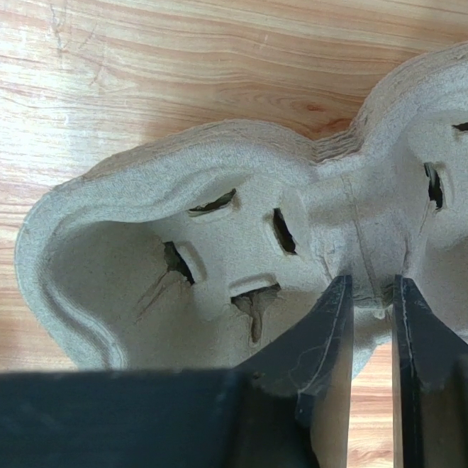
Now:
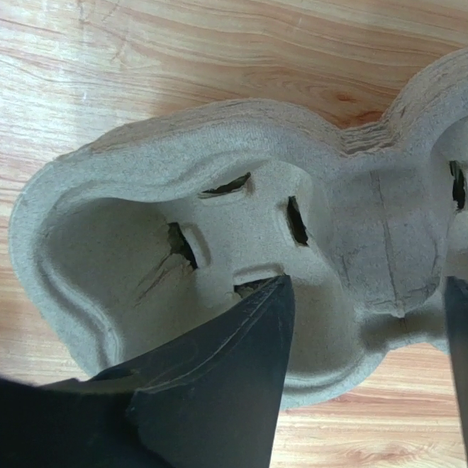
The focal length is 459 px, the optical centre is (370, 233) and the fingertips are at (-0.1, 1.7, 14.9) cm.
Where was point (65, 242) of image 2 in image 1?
[67, 265]
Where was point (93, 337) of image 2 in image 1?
[98, 353]
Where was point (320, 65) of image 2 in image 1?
[289, 78]
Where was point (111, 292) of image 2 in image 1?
[113, 309]
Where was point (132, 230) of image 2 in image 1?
[129, 251]
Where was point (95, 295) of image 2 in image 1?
[97, 313]
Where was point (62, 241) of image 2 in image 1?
[64, 265]
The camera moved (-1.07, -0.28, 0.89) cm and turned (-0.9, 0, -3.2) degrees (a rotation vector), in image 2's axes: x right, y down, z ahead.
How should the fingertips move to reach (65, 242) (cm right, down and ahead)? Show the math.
Match in image 1: (67, 265)
Lens distortion: small
Corrected for the turn = (67, 265) rotated by (0.9, 0, 3.2) degrees = (66, 241)
Disparity in x = 66 − 65 = 1 px, too small to triangulate
Depth ≈ 13.1 cm
Right of the camera = (x − centre x) × depth ÷ focal length = (65 − 370) × 13.1 ÷ 459 = -8.7 cm
Down from the camera = (y − centre y) × depth ÷ focal length = (242 − 233) × 13.1 ÷ 459 = 0.3 cm
From the fingertips = (right, down, depth) − fingertips = (-8.7, 0.3, 13.1) − (-0.1, 1.7, 14.9) = (-8.6, -1.4, -1.8) cm
If I closed now, would that point be between the fingertips? no
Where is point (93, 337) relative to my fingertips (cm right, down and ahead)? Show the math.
Match in image 1: (98, 353)
Lens distortion: small
Corrected for the turn = (98, 353) rotated by (0.9, 0, 3.2) degrees = (93, 330)
Disparity in y = 330 − 337 = -7 px, too small to triangulate
Depth ≈ 13.9 cm
Right of the camera = (x − centre x) × depth ÷ focal length = (93 − 370) × 13.9 ÷ 459 = -8.4 cm
Down from the camera = (y − centre y) × depth ÷ focal length = (337 − 233) × 13.9 ÷ 459 = 3.1 cm
From the fingertips = (right, down, depth) − fingertips = (-8.4, 3.1, 13.9) − (-0.1, 1.7, 14.9) = (-8.3, 1.4, -1.0) cm
If I closed now, would that point be between the fingertips? no
